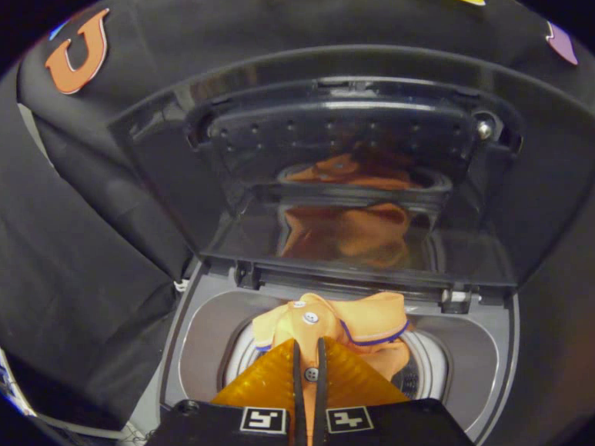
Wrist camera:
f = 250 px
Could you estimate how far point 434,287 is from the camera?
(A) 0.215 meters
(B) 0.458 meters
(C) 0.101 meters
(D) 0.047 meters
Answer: A
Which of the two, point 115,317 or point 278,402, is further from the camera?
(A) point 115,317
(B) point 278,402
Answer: A
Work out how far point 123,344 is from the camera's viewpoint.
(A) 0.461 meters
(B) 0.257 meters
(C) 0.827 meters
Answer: C
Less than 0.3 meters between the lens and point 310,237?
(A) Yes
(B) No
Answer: A
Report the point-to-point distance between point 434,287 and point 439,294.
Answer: 0.011 meters
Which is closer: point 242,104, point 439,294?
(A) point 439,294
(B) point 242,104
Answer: B
